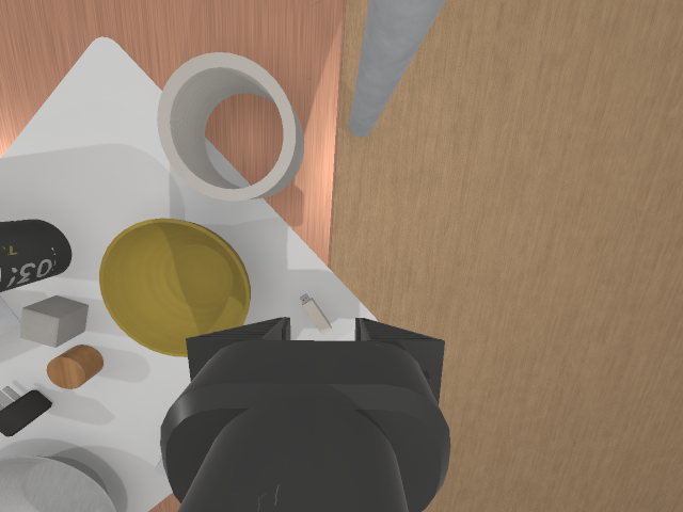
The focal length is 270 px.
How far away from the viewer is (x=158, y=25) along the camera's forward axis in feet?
0.680

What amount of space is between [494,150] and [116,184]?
117.3 centimetres

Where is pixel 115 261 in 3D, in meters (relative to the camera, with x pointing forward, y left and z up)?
(0.217, 0.183, -0.005)

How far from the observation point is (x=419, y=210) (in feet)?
3.563

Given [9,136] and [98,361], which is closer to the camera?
[9,136]

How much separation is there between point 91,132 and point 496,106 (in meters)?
1.191

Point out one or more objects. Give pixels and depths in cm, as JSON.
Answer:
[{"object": "bowl", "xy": [173, 284], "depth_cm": 25.3}, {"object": "cube", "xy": [53, 321], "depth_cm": 23.3}, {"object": "cylinder", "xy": [75, 367], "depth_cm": 25.2}, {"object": "plug", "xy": [315, 314], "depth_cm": 25.9}, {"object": "plate", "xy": [50, 485], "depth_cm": 31.1}]

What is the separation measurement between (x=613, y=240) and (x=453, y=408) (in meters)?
1.024

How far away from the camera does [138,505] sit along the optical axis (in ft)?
1.067

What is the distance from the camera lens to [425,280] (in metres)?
1.158

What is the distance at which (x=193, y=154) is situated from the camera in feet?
0.676

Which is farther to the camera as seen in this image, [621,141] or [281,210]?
[621,141]

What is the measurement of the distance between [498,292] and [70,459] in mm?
1327

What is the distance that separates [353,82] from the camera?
38.26 inches

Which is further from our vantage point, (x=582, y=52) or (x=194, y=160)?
(x=582, y=52)

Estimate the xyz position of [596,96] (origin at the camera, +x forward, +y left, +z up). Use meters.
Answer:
(0.992, -0.941, 0.590)

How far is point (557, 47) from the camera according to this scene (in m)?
0.952

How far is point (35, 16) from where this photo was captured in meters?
0.205
